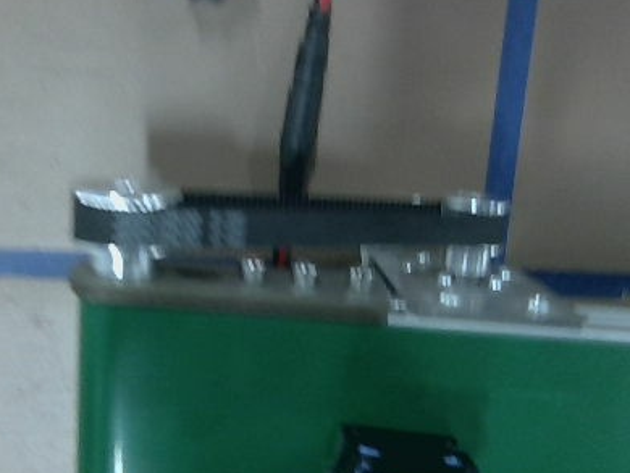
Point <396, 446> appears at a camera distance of 19.3cm.
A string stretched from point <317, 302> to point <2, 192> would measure 12.2cm.
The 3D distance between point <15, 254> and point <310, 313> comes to 11.8cm.
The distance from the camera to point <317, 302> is 19.0cm.
